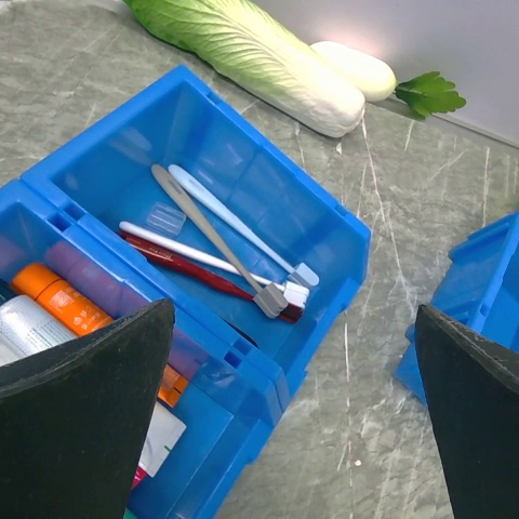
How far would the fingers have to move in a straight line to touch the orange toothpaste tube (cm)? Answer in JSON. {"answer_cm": 23.2}
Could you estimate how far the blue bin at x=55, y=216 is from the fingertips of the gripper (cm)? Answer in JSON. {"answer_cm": 19.0}
